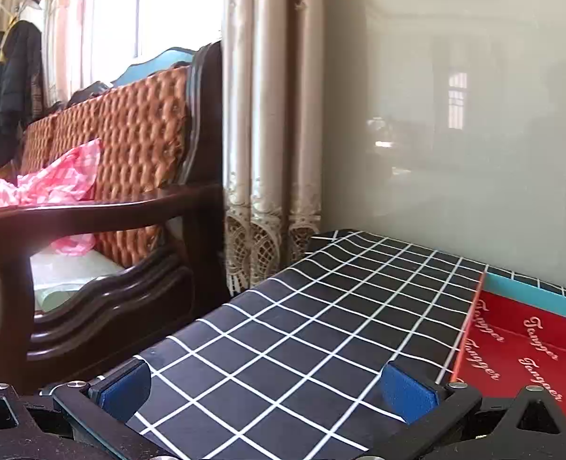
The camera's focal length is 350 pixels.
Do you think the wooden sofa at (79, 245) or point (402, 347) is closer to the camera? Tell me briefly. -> Point (402, 347).
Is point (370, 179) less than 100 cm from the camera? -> yep
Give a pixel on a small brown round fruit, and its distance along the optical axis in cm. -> I can't see the small brown round fruit here.
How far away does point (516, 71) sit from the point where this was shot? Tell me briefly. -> Depth: 43.3 cm.
